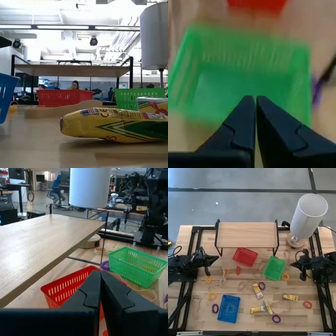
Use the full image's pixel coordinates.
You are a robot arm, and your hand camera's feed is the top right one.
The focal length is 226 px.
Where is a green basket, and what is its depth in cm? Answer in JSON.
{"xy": [240, 75], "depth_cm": 30.6}
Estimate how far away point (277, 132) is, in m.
0.069
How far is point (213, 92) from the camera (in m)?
0.293
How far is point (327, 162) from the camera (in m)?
0.041
